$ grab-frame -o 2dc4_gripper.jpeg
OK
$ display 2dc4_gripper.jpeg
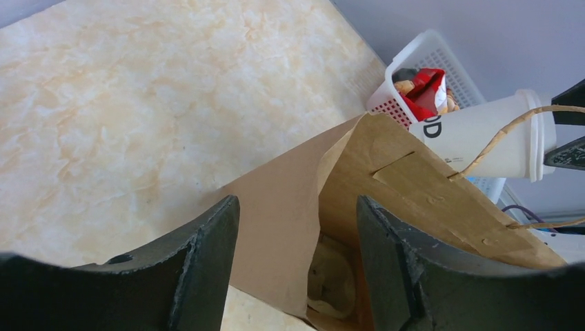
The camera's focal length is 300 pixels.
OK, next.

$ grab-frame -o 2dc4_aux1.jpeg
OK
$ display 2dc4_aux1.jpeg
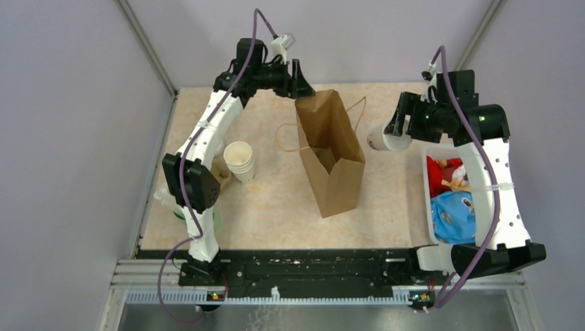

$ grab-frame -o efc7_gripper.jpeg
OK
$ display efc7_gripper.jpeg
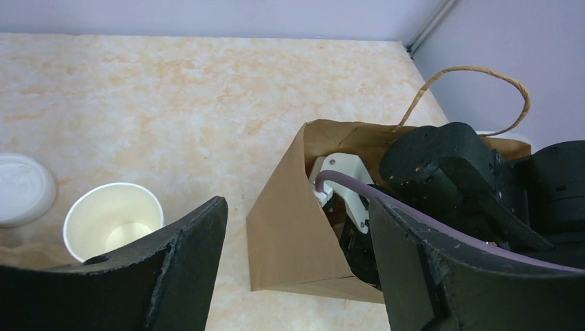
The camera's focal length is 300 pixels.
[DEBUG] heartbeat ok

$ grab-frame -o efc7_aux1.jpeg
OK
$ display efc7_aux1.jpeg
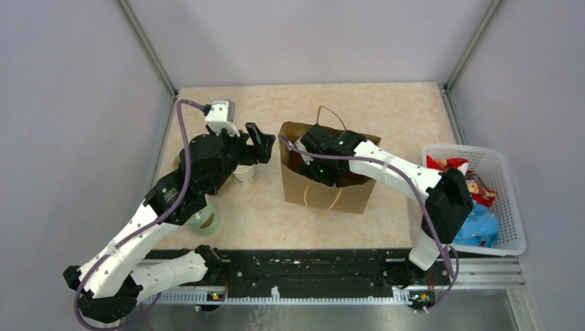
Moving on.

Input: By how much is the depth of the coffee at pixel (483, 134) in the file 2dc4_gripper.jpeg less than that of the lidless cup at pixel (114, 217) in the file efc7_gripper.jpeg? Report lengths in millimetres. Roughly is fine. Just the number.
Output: 82
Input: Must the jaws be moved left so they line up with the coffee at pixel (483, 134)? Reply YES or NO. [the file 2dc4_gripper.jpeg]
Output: NO
